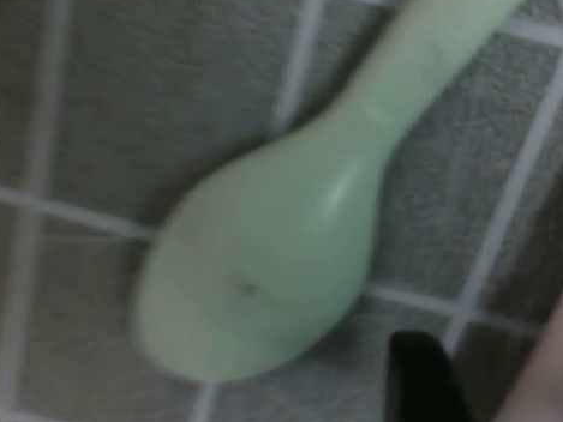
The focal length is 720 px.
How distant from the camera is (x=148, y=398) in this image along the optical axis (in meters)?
0.146

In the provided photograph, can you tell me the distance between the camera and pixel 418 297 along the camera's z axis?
13.0cm

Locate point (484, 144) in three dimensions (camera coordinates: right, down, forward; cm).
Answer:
(3.3, -1.1, 11.8)

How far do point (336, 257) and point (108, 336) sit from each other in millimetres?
52

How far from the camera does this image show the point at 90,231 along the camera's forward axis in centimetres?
13.3

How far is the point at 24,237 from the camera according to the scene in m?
0.135

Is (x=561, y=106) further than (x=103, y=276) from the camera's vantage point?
No

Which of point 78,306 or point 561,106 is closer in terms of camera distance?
point 561,106

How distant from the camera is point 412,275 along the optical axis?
0.128 m

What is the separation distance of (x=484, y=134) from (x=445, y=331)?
0.037 m

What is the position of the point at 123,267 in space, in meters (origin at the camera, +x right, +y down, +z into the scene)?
(-0.030, 0.011, 0.135)

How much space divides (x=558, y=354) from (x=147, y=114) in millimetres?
80

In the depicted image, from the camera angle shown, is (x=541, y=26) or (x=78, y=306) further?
(x=78, y=306)

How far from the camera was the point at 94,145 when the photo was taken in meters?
0.126

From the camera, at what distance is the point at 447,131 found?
0.387ft

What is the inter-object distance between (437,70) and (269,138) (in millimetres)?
30

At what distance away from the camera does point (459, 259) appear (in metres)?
0.126
